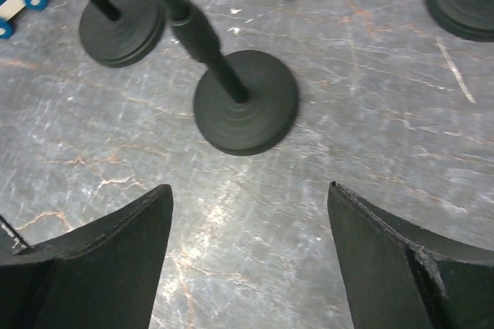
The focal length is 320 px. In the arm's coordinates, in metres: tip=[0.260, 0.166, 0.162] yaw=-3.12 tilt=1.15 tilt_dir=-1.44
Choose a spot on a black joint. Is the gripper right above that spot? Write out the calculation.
Black joint: at (193, 29)
Where the gripper would land: (291, 212)
Error right in the image ~ -0.037 m
Error up in the image ~ 0.098 m
Image right, in the arm's axes = (cos(yaw), sin(yaw)) = (cos(-3.12), sin(-3.12)) = (-1.000, -0.022)
Image up, in the arm's axes = (-sin(yaw), cos(yaw)) = (0.022, -1.000)
Move = error right * image right + error up * image up = -0.037 * (-1.000, -0.022) + 0.098 * (0.022, -1.000) = (0.039, -0.097) m
Target = tip + move = (0.260, 0.166) + (0.039, -0.097) = (0.299, 0.069) m
Distance to move = sqrt(0.039**2 + (-0.097)**2) = 0.105 m
Lined up (within 0.02 m)? 0.105 >= 0.02, so no
